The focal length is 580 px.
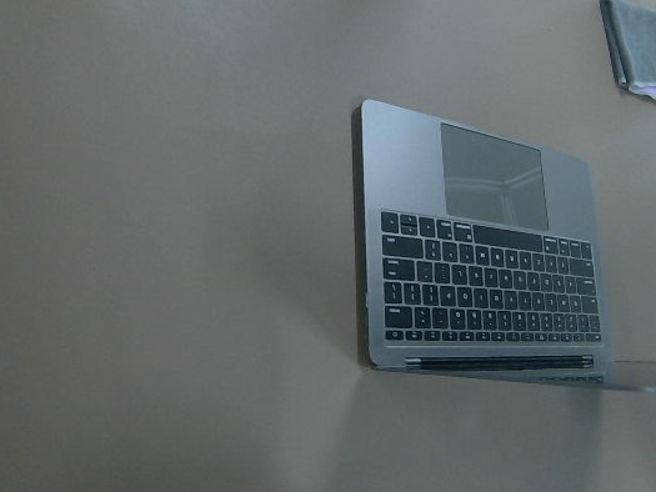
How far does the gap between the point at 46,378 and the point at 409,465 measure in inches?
10.20

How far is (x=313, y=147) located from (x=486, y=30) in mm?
266

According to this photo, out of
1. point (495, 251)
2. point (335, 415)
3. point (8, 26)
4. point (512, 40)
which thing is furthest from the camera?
point (512, 40)

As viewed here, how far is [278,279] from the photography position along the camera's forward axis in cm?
40.1

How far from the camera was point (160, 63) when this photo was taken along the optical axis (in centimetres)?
38.4

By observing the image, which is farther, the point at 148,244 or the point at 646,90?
the point at 646,90

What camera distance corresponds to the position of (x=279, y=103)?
0.429 m

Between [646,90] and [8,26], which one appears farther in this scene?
[646,90]

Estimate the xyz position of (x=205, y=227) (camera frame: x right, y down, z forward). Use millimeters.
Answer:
(-80, -12, 379)

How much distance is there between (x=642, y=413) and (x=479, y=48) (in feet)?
1.363

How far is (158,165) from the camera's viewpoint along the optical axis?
0.370 metres

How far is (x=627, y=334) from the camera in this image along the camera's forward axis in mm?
618

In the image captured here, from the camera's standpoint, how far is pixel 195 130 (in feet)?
1.275

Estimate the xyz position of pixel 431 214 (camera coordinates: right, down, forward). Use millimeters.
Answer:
(86, -26, 479)

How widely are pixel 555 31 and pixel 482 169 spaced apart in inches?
9.64

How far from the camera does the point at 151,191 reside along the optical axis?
0.364m

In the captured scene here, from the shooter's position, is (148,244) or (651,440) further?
(651,440)

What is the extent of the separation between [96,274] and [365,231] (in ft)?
0.636

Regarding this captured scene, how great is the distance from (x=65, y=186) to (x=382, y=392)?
257mm

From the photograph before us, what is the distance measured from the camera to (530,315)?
52.3cm

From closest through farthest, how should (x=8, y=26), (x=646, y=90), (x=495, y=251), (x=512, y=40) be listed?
(x=8, y=26) < (x=495, y=251) < (x=512, y=40) < (x=646, y=90)

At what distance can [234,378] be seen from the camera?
0.370 metres

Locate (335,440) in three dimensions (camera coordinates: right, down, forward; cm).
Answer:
(0.5, 13.4, 40.1)
